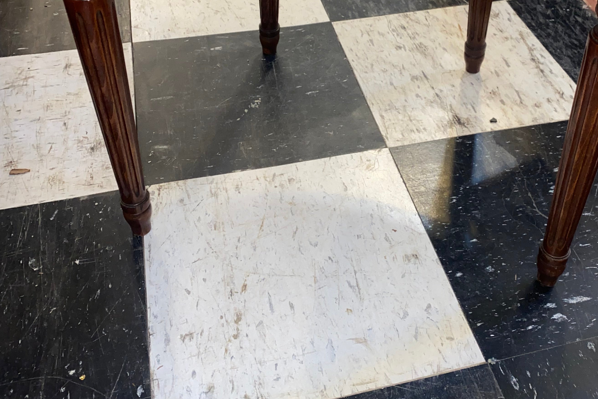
Question: Find the distance between the white floor tile @ (291, 292) and the camera.
Answer: about 1.044 metres

